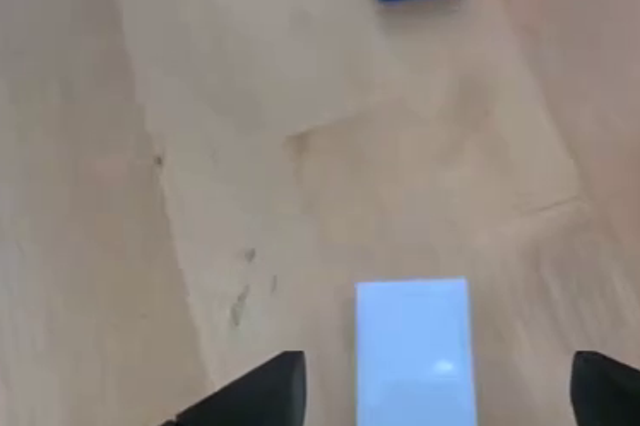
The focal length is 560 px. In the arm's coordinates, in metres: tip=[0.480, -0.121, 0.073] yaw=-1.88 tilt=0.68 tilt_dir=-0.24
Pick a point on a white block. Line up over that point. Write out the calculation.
White block: at (416, 387)
Going straight down, the gripper lands at: (433, 398)
Offset right in the picture ≈ -0.005 m
Offset up in the picture ≈ 0.003 m
Picture right, in the arm's axes = (cos(yaw), sin(yaw)) = (cos(-1.88), sin(-1.88)) = (-0.304, -0.953)
Picture up, in the arm's axes = (-sin(yaw), cos(yaw)) = (0.953, -0.304)
Move = offset right × picture right + offset up × picture up = -0.005 × (-0.304, -0.953) + 0.003 × (0.953, -0.304) = (0.004, 0.004) m
Target = tip + move = (0.480, -0.121) + (0.004, 0.004) = (0.484, -0.117) m
Length of the move = √(0.004² + 0.004²) = 0.006 m
Lined up already (within 0.02 m)? 0.006 < 0.02, so yes
